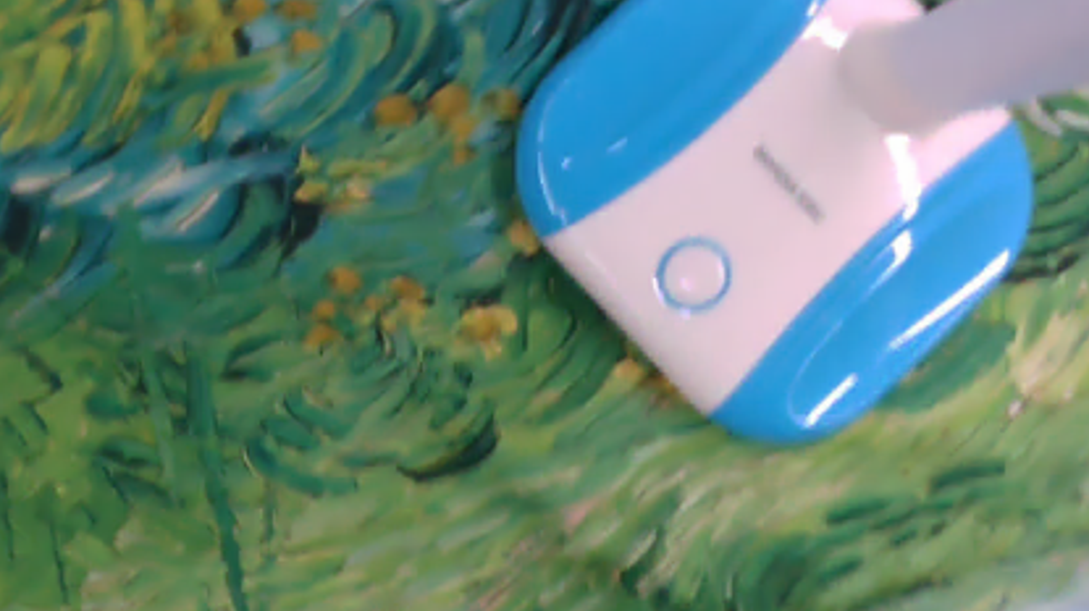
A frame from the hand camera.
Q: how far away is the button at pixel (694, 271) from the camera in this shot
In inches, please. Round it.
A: 17 in
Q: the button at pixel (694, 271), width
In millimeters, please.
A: 26 mm
